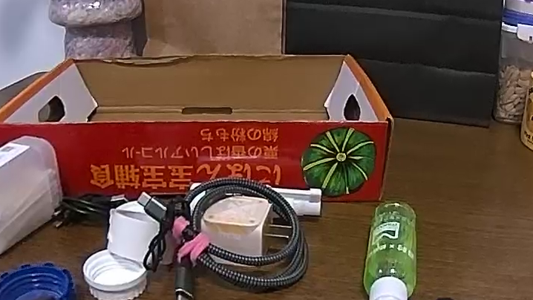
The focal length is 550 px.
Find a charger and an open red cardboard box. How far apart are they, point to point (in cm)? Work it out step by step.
Charger: at (239, 237), depth ≈ 35.8 cm
Open red cardboard box: at (187, 156), depth ≈ 43.2 cm
Gap across the image ≈ 6.9 cm
Depth gap = 43.2 - 35.8 = 7.4 cm
Straight-line distance = √(gap across the image² + depth gap²) = √(6.9² + 7.4²) = 10.1 cm
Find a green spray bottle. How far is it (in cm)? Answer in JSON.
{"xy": [389, 263], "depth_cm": 32.0}
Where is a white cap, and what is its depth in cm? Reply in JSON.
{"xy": [114, 276], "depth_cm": 32.9}
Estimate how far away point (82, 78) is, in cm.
63.8
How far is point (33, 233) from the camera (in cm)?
40.1
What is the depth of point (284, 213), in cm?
38.3
